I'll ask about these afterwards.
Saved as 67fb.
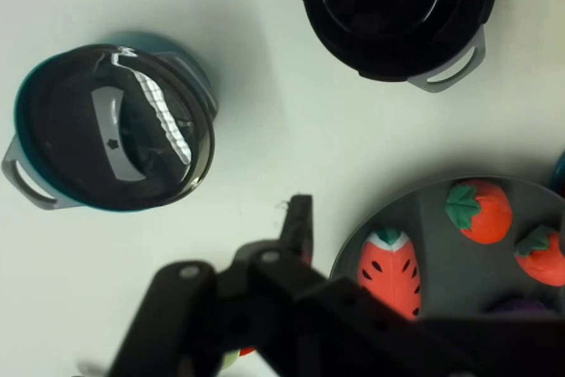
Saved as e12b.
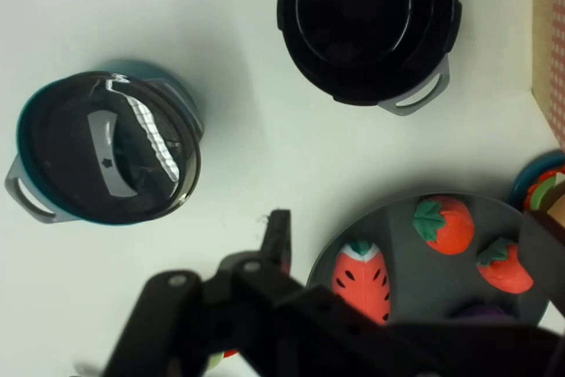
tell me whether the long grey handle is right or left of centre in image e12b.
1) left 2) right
2
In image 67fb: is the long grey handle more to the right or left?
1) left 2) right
2
